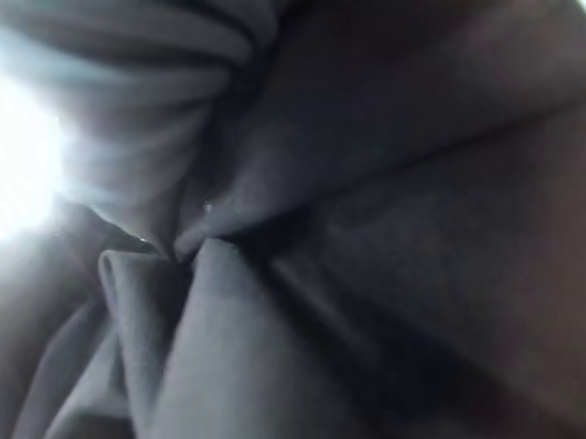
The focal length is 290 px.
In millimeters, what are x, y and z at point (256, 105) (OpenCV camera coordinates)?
(-5, -32, 72)

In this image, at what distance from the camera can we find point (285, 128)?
8.1 cm

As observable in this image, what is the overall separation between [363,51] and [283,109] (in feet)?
0.086

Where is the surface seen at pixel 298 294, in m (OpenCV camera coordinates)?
(0.004, 0.013, 0.062)

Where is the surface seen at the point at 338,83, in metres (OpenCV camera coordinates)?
(0.018, -0.044, 0.086)

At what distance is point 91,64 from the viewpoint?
70 mm

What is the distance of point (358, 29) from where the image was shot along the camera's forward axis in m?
0.077

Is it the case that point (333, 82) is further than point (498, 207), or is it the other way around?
point (333, 82)

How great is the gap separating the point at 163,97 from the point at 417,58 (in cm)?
6.8

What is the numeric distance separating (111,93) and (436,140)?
0.280 ft

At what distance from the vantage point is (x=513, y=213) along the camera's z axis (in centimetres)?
5.2

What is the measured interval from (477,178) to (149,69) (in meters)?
0.080

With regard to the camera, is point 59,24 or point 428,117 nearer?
point 59,24

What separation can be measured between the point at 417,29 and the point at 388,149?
0.093ft

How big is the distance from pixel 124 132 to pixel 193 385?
72mm

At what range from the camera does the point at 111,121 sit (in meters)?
0.082

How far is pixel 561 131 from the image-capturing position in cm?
5.2

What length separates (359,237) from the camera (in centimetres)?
6.2

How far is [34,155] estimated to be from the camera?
7.9cm

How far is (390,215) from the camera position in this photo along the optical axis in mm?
61
